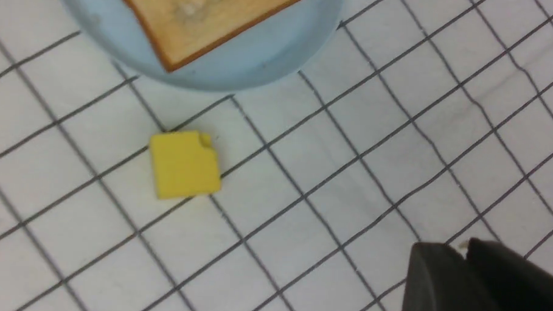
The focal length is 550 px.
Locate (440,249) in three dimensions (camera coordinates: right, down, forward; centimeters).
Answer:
(3.3, 1.9, 11.2)

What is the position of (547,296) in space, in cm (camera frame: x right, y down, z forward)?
(4.7, 2.4, 9.9)

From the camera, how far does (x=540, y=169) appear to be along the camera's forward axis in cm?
39.5

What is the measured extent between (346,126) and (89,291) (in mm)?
185

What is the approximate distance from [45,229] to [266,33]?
0.586ft

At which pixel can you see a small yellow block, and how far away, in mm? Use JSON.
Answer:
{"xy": [184, 165], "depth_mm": 293}

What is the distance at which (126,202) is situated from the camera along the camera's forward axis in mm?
313

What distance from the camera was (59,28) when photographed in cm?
31.7

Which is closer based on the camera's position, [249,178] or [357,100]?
[249,178]

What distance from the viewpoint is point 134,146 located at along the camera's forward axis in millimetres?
320

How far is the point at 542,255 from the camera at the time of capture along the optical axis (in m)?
0.38

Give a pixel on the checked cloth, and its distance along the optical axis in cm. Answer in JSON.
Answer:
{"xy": [280, 224], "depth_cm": 33.7}

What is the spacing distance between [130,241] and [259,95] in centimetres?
11.9

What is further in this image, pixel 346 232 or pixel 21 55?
pixel 346 232

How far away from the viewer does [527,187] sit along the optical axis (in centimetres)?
39.0

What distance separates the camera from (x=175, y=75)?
1.080 ft

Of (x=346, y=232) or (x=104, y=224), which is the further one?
(x=346, y=232)

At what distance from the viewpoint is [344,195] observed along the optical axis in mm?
351

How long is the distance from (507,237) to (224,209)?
0.19 m
